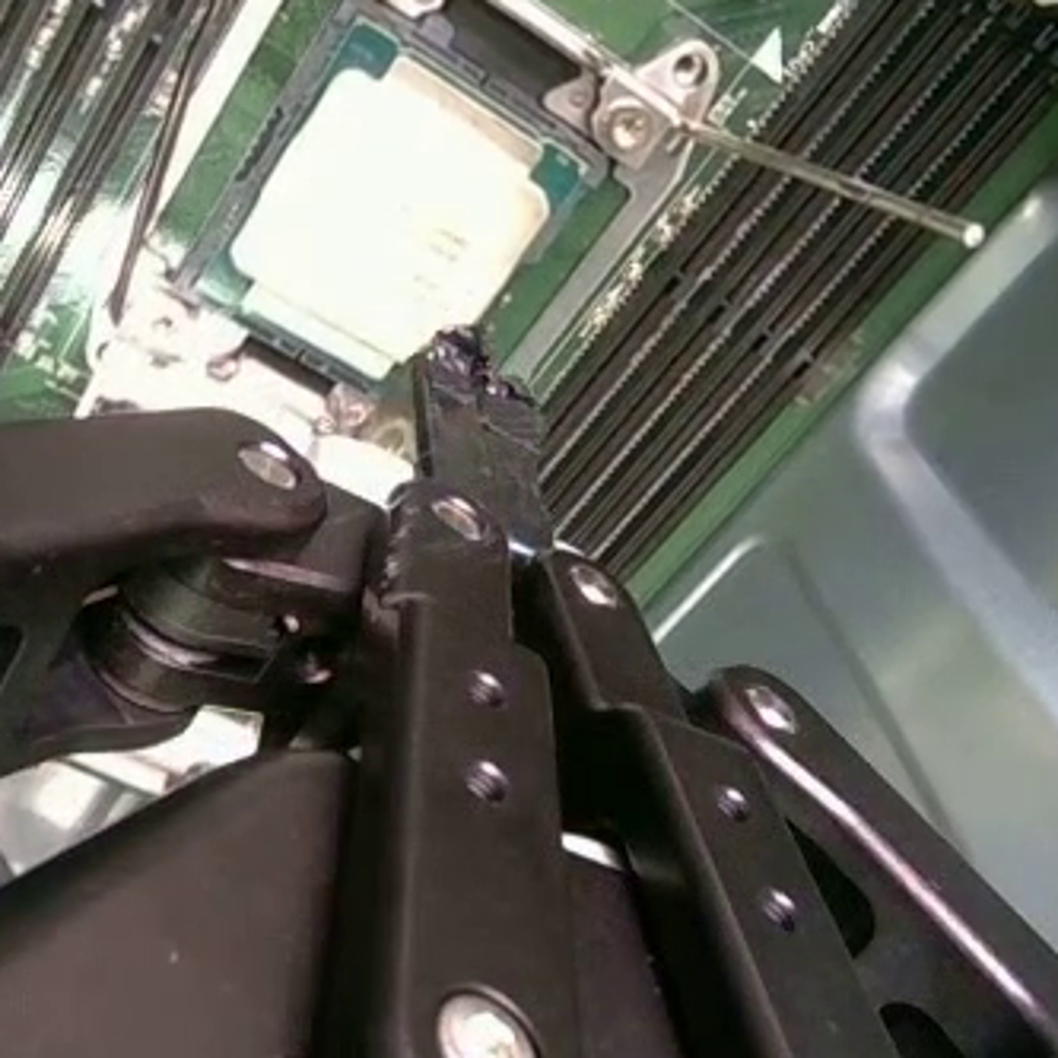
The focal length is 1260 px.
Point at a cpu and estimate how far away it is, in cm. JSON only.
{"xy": [395, 220], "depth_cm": 20.6}
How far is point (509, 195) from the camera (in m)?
0.205
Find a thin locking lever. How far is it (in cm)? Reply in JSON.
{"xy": [824, 179], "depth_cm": 16.4}
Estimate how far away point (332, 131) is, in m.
0.199
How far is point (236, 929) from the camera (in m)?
0.071
